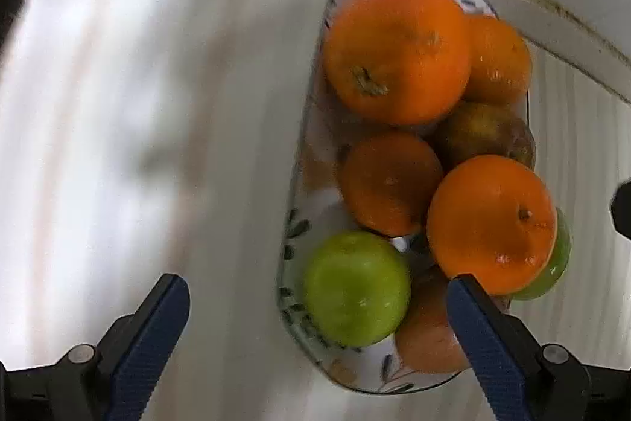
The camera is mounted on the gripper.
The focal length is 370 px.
To reach the orange located at column 491, row 220, the oval flowered plate located at column 293, row 241 would have to move horizontally in the image, toward the right.
Horizontally in the image, the green apple is, relative to the orange located at column 491, row 220, to the left.
Considering only the image's vertical axis, the way the green apple lies from the orange located at column 491, row 220 is down.
